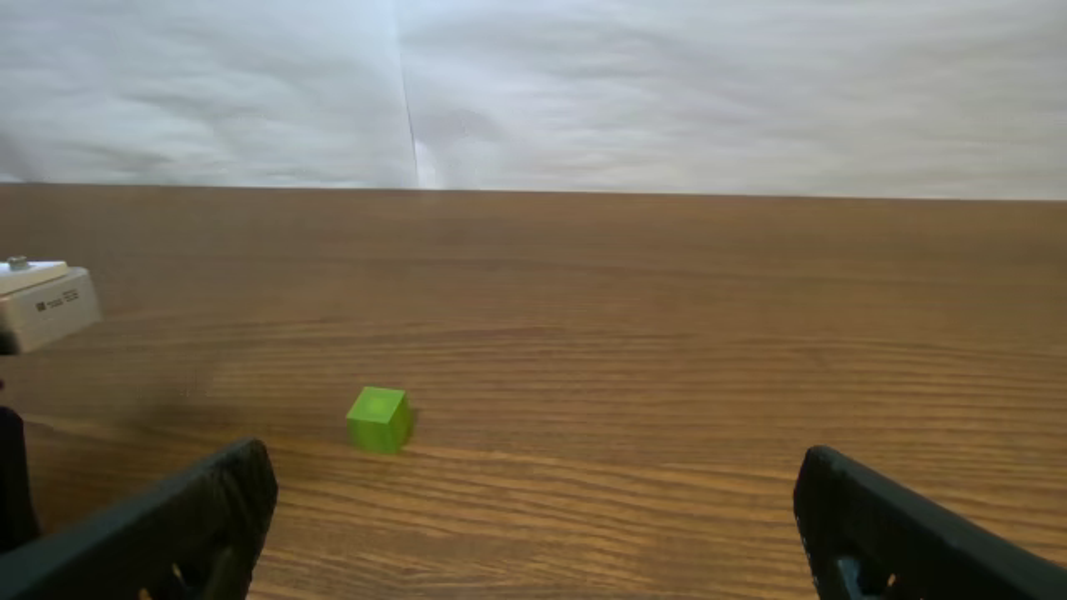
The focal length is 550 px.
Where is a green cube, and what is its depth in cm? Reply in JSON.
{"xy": [379, 419], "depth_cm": 31.3}
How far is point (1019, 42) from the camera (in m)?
0.499
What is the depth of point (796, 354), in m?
0.383
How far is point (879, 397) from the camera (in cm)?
34.6
